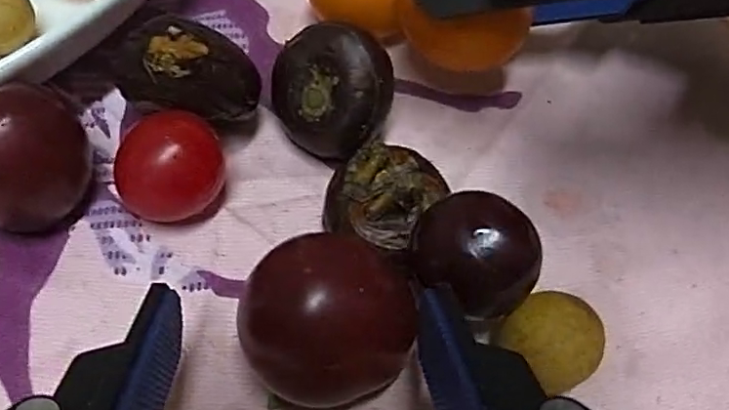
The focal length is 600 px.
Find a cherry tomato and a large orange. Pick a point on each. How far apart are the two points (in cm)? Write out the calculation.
Cherry tomato: pixel (168, 166), depth ≈ 15.2 cm
Large orange: pixel (466, 41), depth ≈ 16.0 cm
Gap in the image plane ≈ 8.7 cm
Depth gap = 16.0 - 15.2 = 0.8 cm
Straight-line distance = √(gap in the image plane² + depth gap²) = √(8.7² + 0.8²) = 8.7 cm
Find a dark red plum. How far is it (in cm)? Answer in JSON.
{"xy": [326, 335], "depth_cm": 11.0}
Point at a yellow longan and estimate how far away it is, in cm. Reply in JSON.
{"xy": [550, 340], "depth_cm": 11.9}
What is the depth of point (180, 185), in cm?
15.2
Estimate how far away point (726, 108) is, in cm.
17.6
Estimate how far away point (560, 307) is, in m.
0.123
